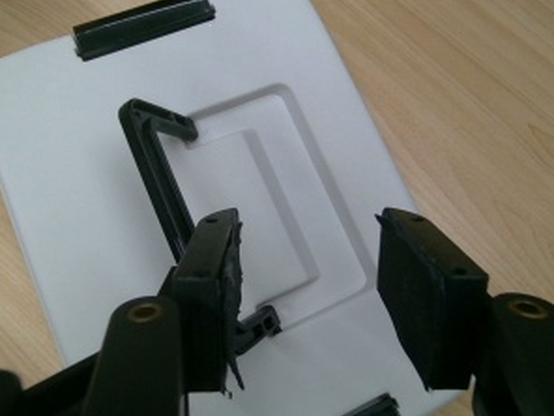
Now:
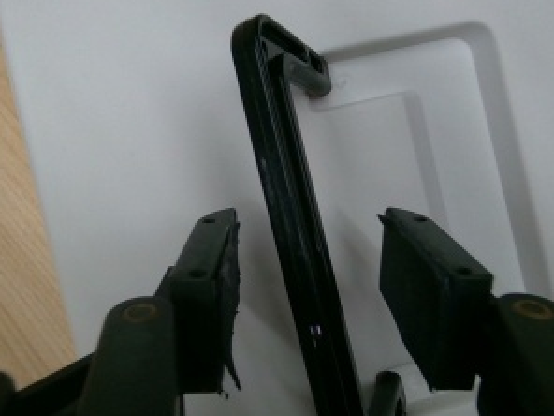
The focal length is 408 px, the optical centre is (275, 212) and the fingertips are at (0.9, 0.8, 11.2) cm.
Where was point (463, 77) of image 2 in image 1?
[281, 116]
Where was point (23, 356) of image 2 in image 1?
[15, 359]
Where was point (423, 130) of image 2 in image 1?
[263, 151]
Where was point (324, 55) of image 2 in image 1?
[190, 115]
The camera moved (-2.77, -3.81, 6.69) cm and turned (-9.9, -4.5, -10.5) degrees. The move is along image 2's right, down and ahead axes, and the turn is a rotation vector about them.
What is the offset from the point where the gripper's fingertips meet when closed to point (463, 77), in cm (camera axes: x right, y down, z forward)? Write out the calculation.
Match in image 1: (281, 116)
Lens distortion: small
With the camera's turn undone = (281, 116) rotated by (9.9, 4.5, 10.5) degrees = (340, 43)
Shift in x = 340 - 463 = -123 px
Pixels from centre = 340 - 275 = 65 px
Depth = (focal length * move right - pixels from centre * move ahead) / shift = (408 * (-2.77) - 65 * 6.69) / (-123) = (-1130.16 - 434.85) / (-123) = -1565.01 / (-123) = 12.7 cm
Right of the camera = (x - centre x) * depth / focal length = (463 - 275) * 12.7 / 408 = 5.9 cm
Down from the camera = (y - centre y) * depth / focal length = (77 - 212) * 12.7 / 408 = -4.2 cm
Offset = (right, down, depth) - fingertips = (5.9, -4.2, 12.7) - (0.9, 0.8, 11.2) = (5.0, -5.0, 1.5) cm
Would the fingertips close on that exact spot? no
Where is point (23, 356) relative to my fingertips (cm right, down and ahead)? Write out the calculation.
Match in image 1: (15, 359)
Lens distortion: small
With the camera's turn undone = (15, 359) rotated by (9.9, 4.5, 10.5) degrees = (52, 237)
Shift in y = 237 - 356 = -119 px
Pixels from centre = 237 - 212 = 25 px
Depth = (focal length * move down - pixels from centre * move ahead) / shift = (408 * (-3.81) - 25 * 6.69) / (-119) = (-1554.48 - 167.25) / (-119) = -1721.73 / (-119) = 14.5 cm
Right of the camera: about -9.1 cm
Down from the camera: about 5.2 cm
Offset = (right, down, depth) - fingertips = (-9.1, 5.2, 14.5) - (0.9, 0.8, 11.2) = (-10.0, 4.4, 3.3) cm
Would the fingertips close on that exact spot? no
